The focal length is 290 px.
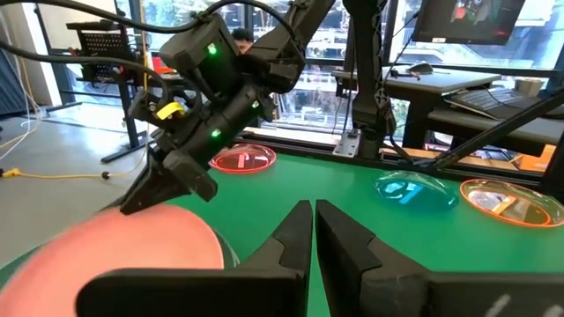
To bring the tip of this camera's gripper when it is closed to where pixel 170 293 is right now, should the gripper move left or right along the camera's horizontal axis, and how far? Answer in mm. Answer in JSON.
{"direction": "left", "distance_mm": 24}

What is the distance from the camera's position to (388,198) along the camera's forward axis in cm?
54.4

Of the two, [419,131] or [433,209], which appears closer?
[433,209]

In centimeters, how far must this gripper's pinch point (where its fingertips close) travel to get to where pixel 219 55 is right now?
24.2

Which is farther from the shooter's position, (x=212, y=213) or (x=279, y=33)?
(x=212, y=213)

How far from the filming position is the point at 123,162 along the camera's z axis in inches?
110.95

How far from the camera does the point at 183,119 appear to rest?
0.313 m

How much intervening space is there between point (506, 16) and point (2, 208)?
3.167m

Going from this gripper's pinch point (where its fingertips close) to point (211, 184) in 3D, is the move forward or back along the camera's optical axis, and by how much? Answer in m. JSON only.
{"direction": "forward", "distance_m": 0.177}

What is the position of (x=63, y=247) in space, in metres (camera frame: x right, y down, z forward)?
(-0.250, 0.098, 0.319)

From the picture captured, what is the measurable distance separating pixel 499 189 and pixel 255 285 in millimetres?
699

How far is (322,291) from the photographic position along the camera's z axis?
34.6 centimetres

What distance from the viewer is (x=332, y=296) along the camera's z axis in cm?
7.9

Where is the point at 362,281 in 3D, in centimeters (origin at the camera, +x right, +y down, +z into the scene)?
(1.6, 2.4, 5.7)

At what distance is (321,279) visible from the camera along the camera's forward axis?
1.183ft

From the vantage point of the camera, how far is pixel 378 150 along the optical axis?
675 mm

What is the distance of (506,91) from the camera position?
3.576 feet

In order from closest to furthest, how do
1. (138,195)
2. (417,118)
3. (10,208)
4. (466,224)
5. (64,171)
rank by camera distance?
(138,195), (466,224), (417,118), (10,208), (64,171)

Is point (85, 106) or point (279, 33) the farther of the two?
point (85, 106)

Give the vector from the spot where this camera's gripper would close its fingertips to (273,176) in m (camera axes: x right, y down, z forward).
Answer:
(-0.034, 0.015, 0.511)

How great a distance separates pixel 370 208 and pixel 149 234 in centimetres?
36.2

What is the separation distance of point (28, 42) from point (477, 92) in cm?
529.1

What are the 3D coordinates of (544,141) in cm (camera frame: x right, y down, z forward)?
(66.5, -5.0, 72.4)

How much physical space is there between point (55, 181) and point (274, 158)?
2.629 metres

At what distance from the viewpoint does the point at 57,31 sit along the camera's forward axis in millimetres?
3769

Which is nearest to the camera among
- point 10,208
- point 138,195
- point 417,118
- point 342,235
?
point 342,235

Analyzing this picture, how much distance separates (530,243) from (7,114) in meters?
5.454
